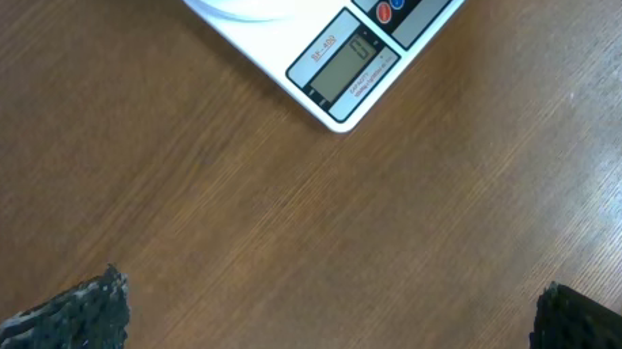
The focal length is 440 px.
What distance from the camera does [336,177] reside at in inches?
12.88

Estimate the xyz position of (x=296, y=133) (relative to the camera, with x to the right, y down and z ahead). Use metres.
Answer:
(-0.010, -0.031, 0.331)

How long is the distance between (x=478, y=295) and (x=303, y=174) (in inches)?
6.07

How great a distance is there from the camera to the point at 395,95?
32.9 cm

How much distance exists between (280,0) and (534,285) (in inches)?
10.76

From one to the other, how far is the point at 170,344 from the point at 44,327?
0.898 ft

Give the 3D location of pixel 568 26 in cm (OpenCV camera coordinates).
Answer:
(20.2, -11.6, 32.6)

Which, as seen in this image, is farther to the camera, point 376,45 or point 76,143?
point 76,143

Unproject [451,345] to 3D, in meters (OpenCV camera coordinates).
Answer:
(0.101, 0.122, 0.314)

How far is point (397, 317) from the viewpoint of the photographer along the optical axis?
0.318m

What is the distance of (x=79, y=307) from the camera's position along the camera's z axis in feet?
0.273

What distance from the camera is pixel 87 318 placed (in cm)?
8.5

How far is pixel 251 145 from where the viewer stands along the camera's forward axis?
332 millimetres

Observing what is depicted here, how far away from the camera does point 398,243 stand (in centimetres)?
32.1

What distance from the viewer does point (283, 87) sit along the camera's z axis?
0.315 metres

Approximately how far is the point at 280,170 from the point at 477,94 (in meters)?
0.160

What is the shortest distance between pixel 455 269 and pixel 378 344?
7.7 centimetres

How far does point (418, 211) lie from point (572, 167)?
12.1 cm

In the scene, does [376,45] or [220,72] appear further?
[220,72]

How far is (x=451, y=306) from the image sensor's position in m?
0.316
